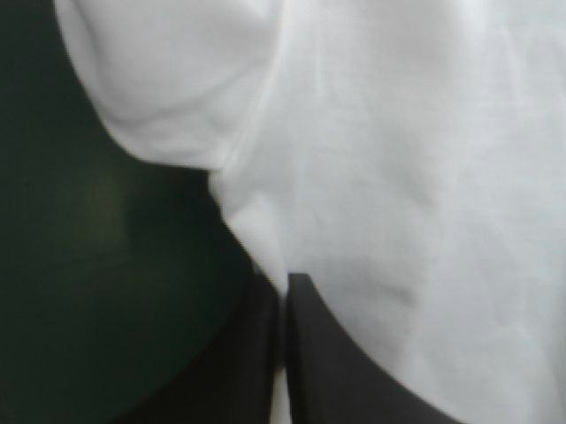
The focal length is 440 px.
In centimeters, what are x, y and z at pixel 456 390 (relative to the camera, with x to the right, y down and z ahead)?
(5.4, 6.2, 13.6)

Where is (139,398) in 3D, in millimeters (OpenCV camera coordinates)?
(-46, 68, 144)

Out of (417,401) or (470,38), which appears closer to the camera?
(417,401)

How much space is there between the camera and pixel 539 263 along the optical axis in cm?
12.9

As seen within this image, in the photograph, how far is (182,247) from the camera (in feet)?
0.427

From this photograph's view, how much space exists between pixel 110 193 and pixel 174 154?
0.022 m

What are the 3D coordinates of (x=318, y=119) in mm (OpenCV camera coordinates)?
(11, -20, 125)

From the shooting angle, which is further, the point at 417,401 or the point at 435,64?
the point at 435,64

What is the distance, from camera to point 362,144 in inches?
4.96

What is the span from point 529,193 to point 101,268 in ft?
0.416

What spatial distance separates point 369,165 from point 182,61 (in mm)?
59

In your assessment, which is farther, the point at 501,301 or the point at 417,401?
the point at 501,301

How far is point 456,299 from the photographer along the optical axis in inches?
5.14

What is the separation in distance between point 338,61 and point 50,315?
11.5 centimetres

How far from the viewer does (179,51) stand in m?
0.117

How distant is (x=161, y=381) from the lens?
14.2 cm

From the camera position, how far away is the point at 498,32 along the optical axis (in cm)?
12.0

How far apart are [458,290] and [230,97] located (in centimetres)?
8.7

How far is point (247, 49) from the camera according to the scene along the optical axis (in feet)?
0.390

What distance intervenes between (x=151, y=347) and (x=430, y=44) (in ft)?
0.401

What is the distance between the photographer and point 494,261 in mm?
129
